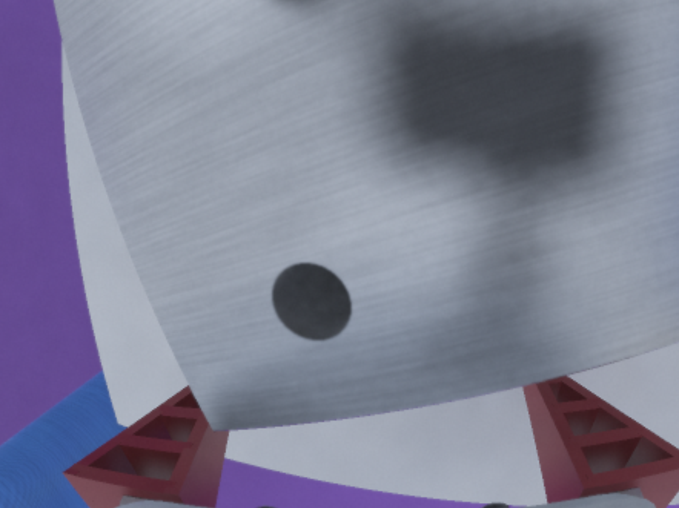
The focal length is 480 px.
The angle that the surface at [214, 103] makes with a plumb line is 90 degrees.
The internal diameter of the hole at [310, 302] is 1.1 cm.
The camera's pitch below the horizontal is 65 degrees.
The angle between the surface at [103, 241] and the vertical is 90 degrees.
